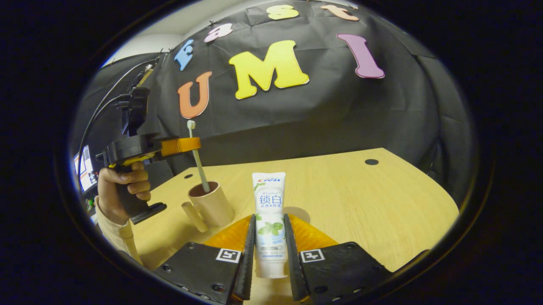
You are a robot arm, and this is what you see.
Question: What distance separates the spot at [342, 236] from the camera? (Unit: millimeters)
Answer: about 168 mm

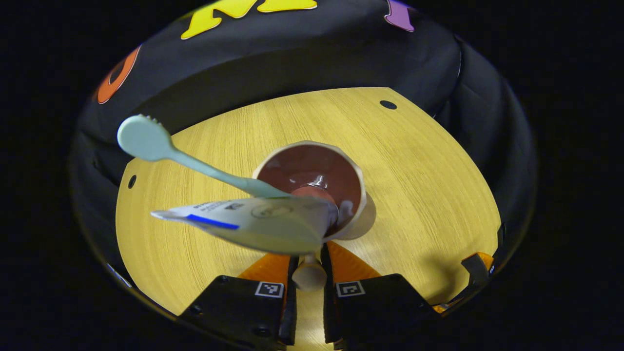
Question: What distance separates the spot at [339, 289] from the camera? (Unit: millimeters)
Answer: about 60 mm

